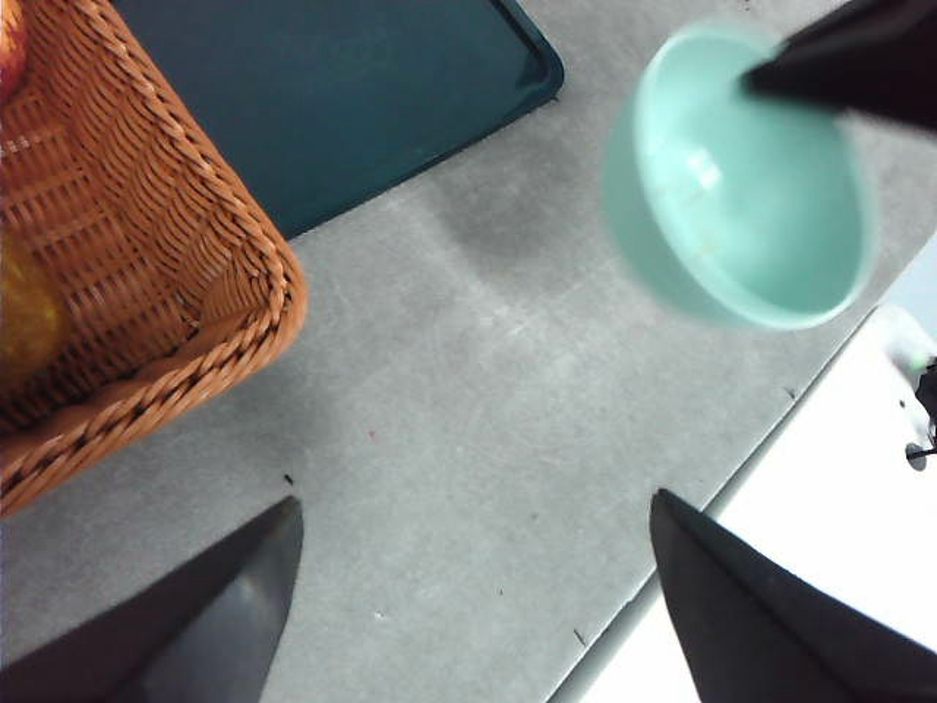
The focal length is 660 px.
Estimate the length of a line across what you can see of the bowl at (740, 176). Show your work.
Physical span ≈ 11.6 cm
Opposite edges: (642, 73), (830, 319)
Span in the image = sqrt((830 - 642)^2 + (319 - 73)^2) = 310 px
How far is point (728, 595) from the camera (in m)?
0.090
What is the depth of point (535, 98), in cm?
43.1
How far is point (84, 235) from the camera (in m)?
0.291
